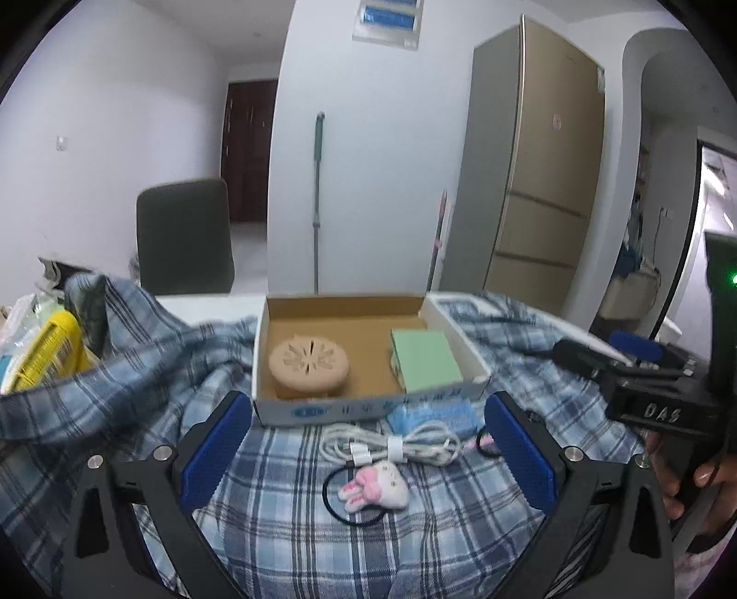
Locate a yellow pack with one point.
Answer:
(42, 355)

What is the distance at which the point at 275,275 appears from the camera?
1.468 metres

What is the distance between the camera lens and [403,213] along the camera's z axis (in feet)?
4.579

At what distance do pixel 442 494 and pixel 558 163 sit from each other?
1211 millimetres

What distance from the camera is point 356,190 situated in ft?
4.290

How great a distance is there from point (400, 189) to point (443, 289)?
1.985 feet

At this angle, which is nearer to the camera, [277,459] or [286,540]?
[286,540]

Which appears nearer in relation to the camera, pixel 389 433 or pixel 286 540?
pixel 286 540

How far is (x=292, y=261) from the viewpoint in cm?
144.2

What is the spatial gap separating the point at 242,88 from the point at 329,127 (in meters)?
3.142

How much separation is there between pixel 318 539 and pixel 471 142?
1514 mm

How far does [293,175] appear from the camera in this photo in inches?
48.25

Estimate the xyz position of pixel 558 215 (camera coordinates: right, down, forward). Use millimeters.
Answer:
(811, -406, 954)

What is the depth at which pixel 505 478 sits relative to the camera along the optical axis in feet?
0.687

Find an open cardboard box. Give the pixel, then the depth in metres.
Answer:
(364,408), 0.252 metres

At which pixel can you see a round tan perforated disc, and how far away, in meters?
(310, 362), 0.275 meters

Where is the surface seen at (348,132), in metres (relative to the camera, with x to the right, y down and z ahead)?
(-0.096, -0.853, 1.156)

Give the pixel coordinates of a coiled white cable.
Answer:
(392, 447)

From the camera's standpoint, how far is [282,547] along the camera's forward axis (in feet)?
0.465

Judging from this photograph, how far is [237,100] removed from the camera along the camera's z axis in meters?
2.813

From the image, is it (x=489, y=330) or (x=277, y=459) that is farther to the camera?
(x=489, y=330)
